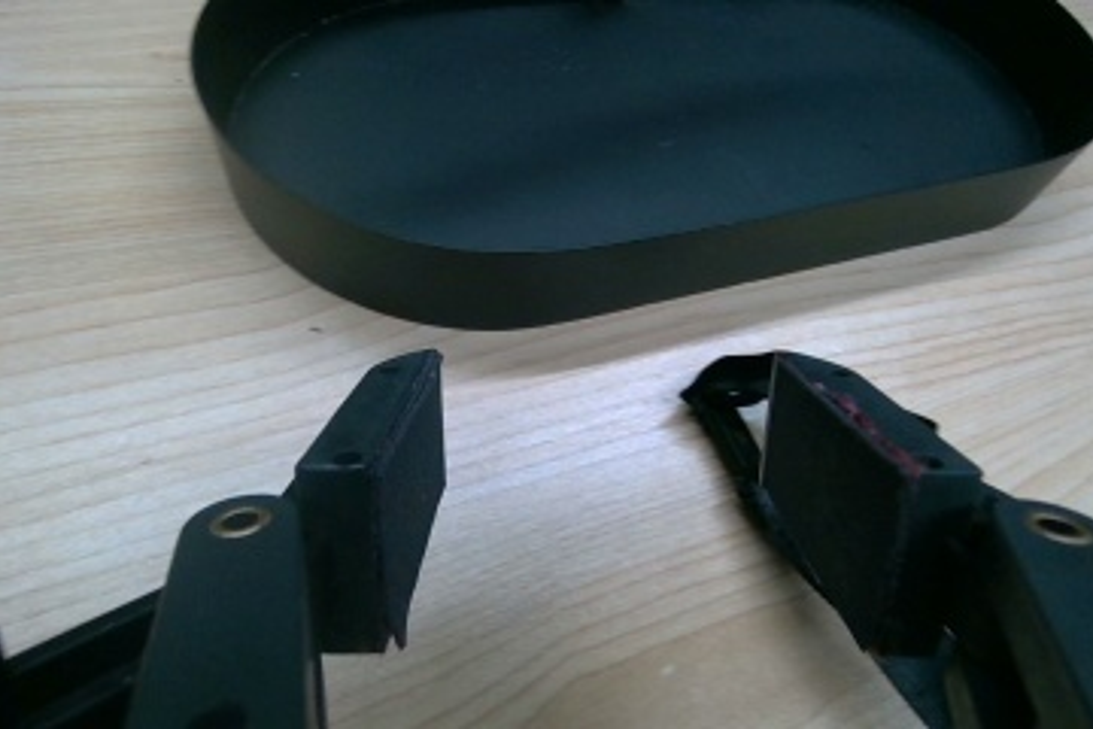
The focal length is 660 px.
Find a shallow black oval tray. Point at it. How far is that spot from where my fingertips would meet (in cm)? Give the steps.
Where the fingertips would meet: pixel (600, 408), depth ≈ 11.4 cm
Shallow black oval tray: pixel (514, 162), depth ≈ 20.1 cm
Ahead = object depth - fingertip depth = 20.1 - 11.4 = 8.7 cm
Right of the fingertips ≈ -1.9 cm
Down from the fingertips ≈ -6.9 cm
Total distance = sqrt(ahead^2 + right^2 + down^2) = sqrt(8.7^2 + (-1.9)^2 + (-6.9)^2) = 11.3 cm
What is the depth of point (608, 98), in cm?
22.4
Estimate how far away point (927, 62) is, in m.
0.27
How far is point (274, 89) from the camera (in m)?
0.21
